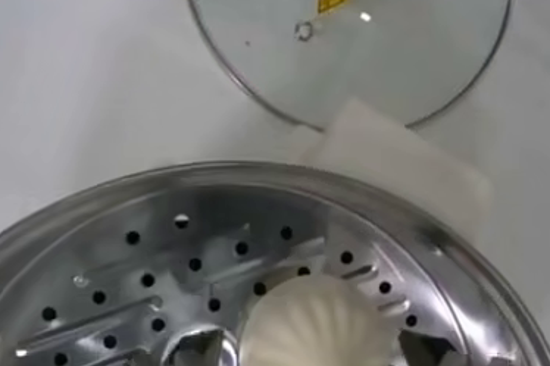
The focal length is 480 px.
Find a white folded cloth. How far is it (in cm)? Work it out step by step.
Position in the image: (397, 160)
Endpoints: (329, 130), (491, 207)
Apparent size = sqrt((491 - 329)^2 + (207 - 130)^2) = 179 px
Real size: about 8.4 cm
Depth = focal length * real size / apparent size = 480 * 8.4 / 179 = 22.5 cm
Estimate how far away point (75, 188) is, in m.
0.371
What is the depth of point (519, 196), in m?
0.443
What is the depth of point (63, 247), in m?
0.230
